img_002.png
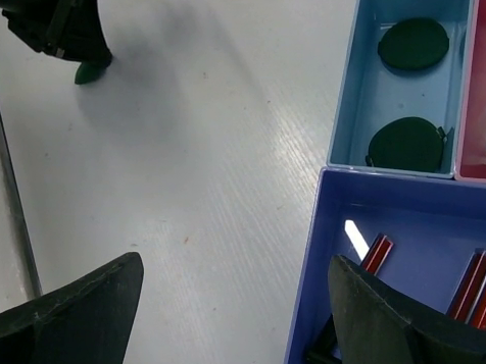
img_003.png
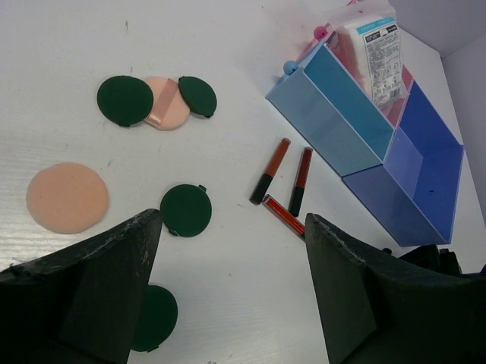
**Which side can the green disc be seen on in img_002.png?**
Right

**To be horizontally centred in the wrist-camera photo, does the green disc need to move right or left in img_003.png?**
Right

